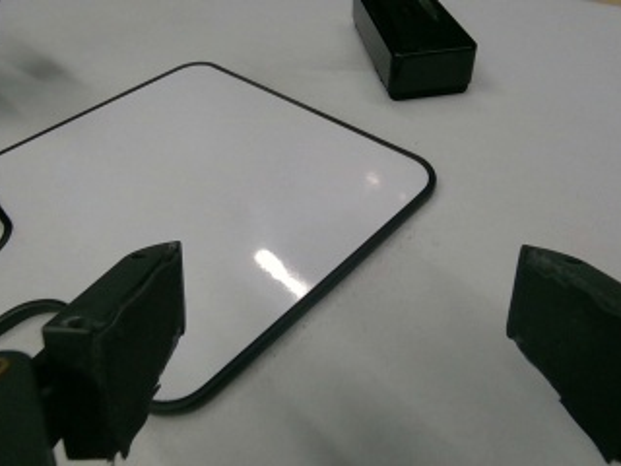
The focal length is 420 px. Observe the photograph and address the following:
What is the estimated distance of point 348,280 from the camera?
165 millimetres

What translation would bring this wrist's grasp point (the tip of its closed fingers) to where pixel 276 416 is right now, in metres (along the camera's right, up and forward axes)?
(-0.018, -0.052, 0.021)

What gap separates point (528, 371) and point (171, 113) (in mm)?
227

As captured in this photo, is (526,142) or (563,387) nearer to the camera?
(563,387)

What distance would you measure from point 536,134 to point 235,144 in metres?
0.158

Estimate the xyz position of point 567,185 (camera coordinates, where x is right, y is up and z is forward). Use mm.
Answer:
(117, 22, 194)

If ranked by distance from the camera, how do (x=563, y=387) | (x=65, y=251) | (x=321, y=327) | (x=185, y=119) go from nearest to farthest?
(x=563, y=387) < (x=321, y=327) < (x=65, y=251) < (x=185, y=119)

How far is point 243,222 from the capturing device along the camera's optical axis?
0.187 meters

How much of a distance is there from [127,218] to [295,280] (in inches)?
3.54

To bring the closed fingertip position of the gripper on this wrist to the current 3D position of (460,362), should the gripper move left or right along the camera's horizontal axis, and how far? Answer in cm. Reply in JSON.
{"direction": "right", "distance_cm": 4.3}

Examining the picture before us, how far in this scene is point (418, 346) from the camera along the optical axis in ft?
0.477

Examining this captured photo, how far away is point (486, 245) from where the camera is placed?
0.173 metres

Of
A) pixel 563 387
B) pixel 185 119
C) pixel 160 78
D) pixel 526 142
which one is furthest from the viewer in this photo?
pixel 160 78

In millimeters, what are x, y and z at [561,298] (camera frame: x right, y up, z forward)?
(48, -12, 81)

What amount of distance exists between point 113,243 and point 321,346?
0.105 metres

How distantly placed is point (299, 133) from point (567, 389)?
0.590ft

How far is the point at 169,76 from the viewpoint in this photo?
0.288 meters

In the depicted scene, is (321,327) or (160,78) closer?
(321,327)

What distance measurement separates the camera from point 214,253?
0.580 feet

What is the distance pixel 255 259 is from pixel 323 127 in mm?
95

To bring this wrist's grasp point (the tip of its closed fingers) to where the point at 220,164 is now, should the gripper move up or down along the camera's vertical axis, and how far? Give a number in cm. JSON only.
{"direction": "up", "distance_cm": 4.2}

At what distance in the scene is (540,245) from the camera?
0.172m

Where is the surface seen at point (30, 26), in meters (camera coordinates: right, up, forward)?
(-0.266, 0.196, 0.392)

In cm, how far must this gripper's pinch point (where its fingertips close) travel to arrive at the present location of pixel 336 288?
5.3

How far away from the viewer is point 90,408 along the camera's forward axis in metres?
0.064

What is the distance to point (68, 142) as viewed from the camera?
244mm
